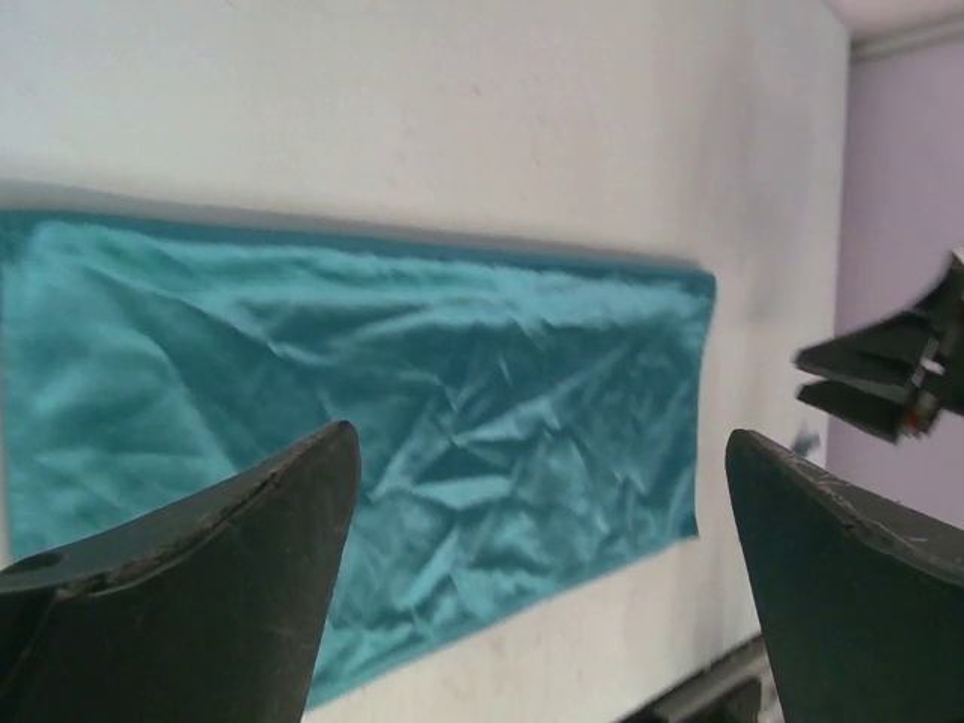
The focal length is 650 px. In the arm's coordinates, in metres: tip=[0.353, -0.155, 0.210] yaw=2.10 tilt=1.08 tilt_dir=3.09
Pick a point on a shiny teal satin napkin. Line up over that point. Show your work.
Shiny teal satin napkin: at (202, 338)
Where the gripper would land: (221, 388)
Error right in the image ~ -0.007 m
Error up in the image ~ 0.023 m
Image right, in the arm's axes = (cos(yaw), sin(yaw)) = (cos(2.10), sin(2.10)) = (-0.505, 0.863)
Image up, in the arm's axes = (-sin(yaw), cos(yaw)) = (-0.863, -0.505)
Move = error right * image right + error up * image up = -0.007 * (-0.505, 0.863) + 0.023 * (-0.863, -0.505) = (-0.016, -0.018) m
Target = tip + move = (0.353, -0.155) + (-0.016, -0.018) = (0.337, -0.173) m
Distance to move = sqrt((-0.016)**2 + (-0.018)**2) = 0.024 m
Lined up before moving (within 0.02 m)? 0.024 >= 0.02, so no
